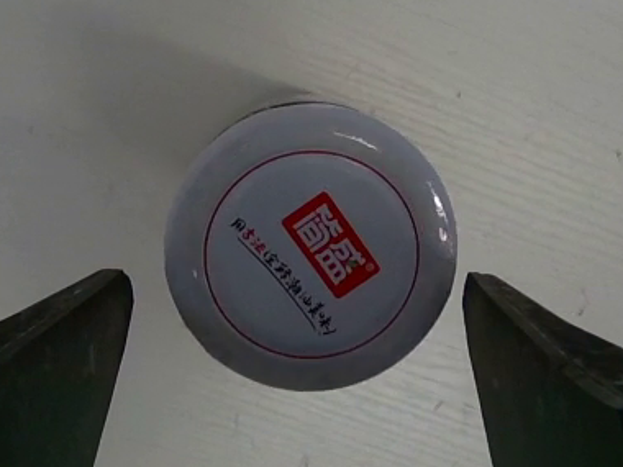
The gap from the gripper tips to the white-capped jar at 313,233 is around 2.2 cm.
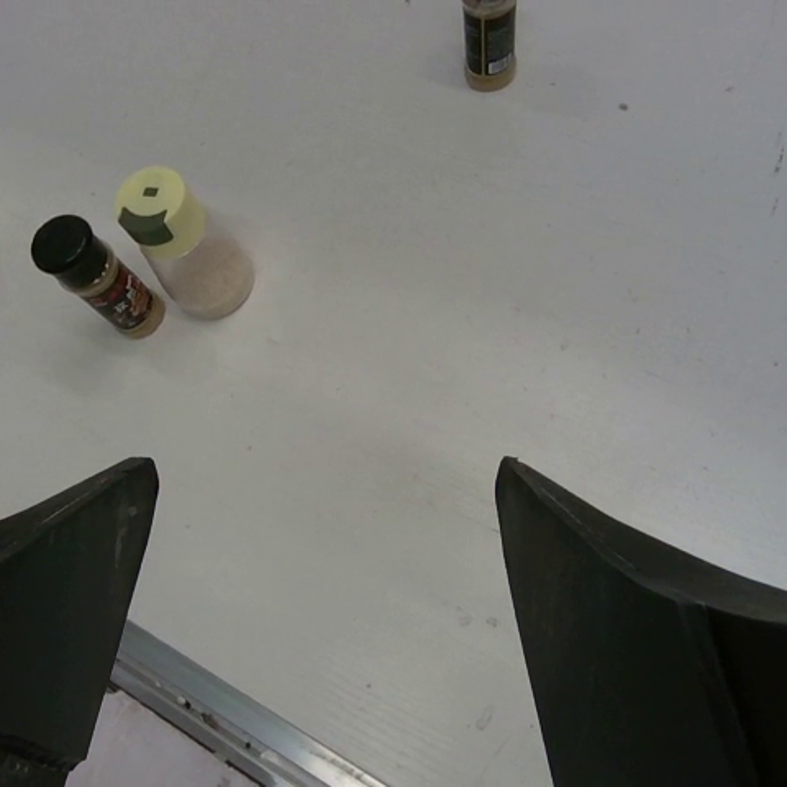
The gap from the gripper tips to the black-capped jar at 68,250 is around 30.9 cm.
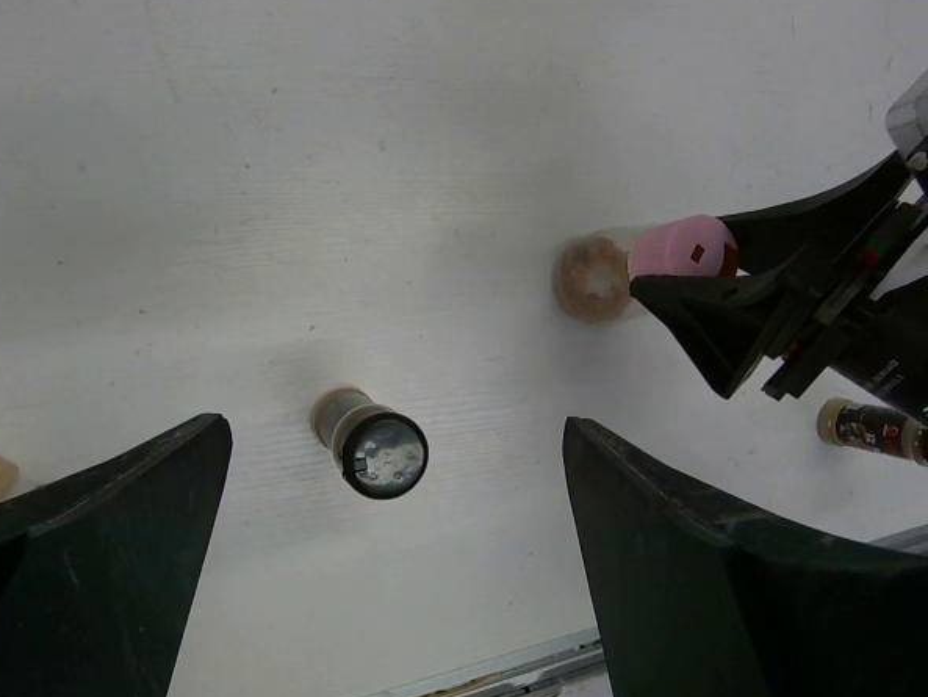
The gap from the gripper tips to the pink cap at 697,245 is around 24.6 cm.
